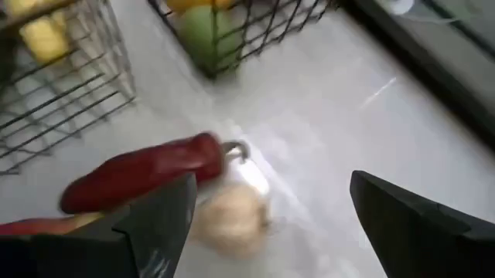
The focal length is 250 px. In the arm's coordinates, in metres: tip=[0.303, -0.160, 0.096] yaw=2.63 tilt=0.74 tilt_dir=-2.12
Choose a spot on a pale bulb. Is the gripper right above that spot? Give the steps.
Pale bulb: at (231, 216)
Spot straight below the gripper: (260, 201)
Offset right in the picture ≈ -0.019 m
Offset up in the picture ≈ -0.009 m
Picture right, in the arm's axes = (cos(yaw), sin(yaw)) = (cos(2.63), sin(2.63)) = (-0.872, 0.490)
Picture up, in the arm's axes = (-sin(yaw), cos(yaw)) = (-0.490, -0.872)
Move = offset right * picture right + offset up * picture up = -0.019 * (-0.872, 0.490) + (-0.009) * (-0.490, -0.872) = (0.021, -0.001) m
New position = tip + move = (0.303, -0.160) + (0.021, -0.001) = (0.324, -0.161) m
Length of the move = sqrt(0.021^2 + (-0.001)^2) = 0.021 m
Lined up (within 0.02 m)? 0.021 >= 0.02, so no
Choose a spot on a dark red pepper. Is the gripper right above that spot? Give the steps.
Dark red pepper: at (147, 174)
Spot straight below the gripper: (260, 201)
Offset right in the picture ≈ -0.078 m
Offset up in the picture ≈ 0.020 m
Picture right, in the arm's axes = (cos(yaw), sin(yaw)) = (cos(2.63), sin(2.63)) = (-0.872, 0.490)
Picture up, in the arm's axes = (-sin(yaw), cos(yaw)) = (-0.490, -0.872)
Move = offset right * picture right + offset up * picture up = -0.078 * (-0.872, 0.490) + 0.020 * (-0.490, -0.872) = (0.058, -0.056) m
New position = tip + move = (0.303, -0.160) + (0.058, -0.056) = (0.361, -0.216) m
Length of the move = sqrt(0.058^2 + (-0.056)^2) = 0.081 m
Lined up (within 0.02 m)? 0.081 >= 0.02, so no
